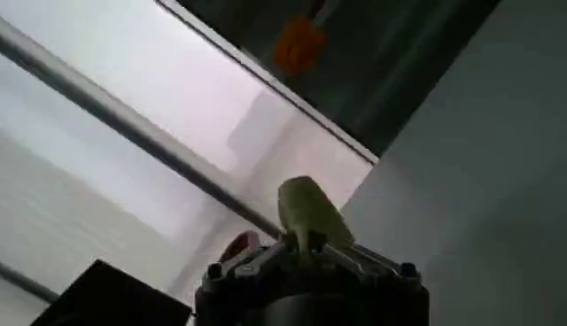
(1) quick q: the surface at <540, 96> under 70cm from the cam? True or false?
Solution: true
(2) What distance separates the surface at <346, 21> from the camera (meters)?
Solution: 1.397
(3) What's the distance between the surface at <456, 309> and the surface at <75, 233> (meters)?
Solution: 2.167
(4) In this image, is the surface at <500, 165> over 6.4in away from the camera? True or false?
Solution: true
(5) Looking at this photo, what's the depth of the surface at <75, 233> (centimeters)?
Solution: 182.7
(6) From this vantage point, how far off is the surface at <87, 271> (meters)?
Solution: 0.802
